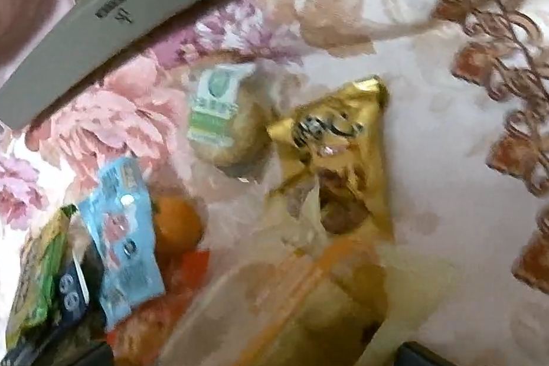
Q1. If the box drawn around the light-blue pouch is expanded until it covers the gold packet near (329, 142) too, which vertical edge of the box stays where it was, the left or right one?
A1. left

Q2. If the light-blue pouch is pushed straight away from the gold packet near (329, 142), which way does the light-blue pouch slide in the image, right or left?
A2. left

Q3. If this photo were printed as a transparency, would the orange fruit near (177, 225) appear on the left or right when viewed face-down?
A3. right

